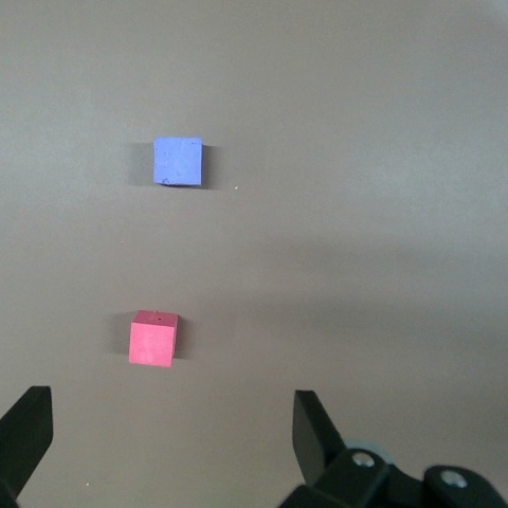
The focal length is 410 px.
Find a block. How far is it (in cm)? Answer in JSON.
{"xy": [155, 328], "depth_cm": 56.2}
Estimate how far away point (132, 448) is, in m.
0.65
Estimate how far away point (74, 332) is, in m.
0.62
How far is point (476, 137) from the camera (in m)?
0.57
